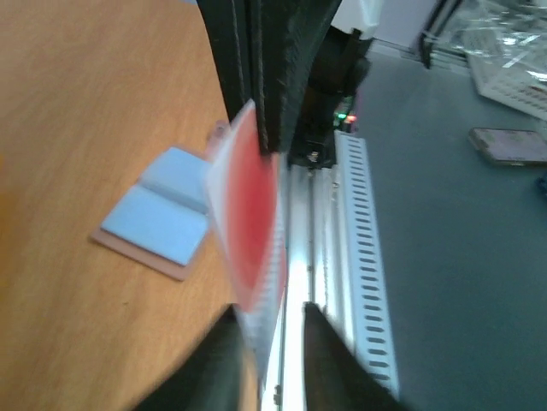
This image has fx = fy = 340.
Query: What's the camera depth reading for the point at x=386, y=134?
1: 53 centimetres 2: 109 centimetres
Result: 1
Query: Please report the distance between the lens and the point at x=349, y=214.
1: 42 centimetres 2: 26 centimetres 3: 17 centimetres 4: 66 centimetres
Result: 1
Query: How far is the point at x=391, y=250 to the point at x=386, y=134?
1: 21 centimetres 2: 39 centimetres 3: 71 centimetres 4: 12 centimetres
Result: 1
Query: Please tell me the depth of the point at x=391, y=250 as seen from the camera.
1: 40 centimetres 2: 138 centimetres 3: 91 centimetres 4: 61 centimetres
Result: 1
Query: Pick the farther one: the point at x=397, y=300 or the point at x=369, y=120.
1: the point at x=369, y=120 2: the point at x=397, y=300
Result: 1
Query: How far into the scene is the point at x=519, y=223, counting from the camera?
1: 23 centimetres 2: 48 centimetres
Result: 2
